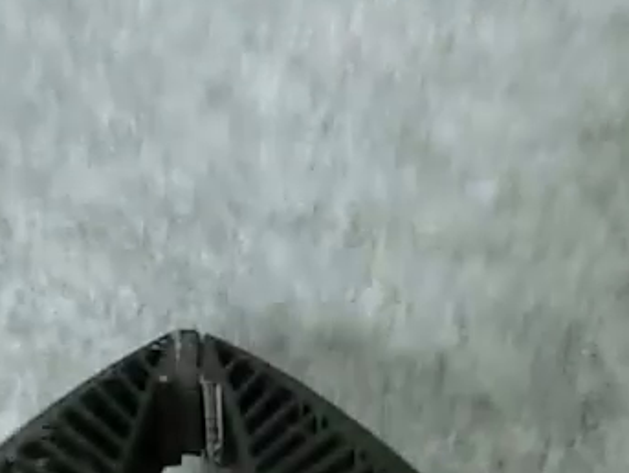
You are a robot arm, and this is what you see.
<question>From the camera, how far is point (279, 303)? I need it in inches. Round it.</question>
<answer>6 in.</answer>
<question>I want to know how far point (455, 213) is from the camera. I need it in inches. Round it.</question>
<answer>6 in.</answer>
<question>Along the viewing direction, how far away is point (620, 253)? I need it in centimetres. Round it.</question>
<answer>15 cm.</answer>
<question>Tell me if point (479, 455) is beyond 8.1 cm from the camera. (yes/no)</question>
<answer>Yes.</answer>
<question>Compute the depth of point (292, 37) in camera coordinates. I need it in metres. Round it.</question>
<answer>0.15 m.</answer>
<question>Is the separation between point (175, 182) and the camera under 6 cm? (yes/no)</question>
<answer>No.</answer>
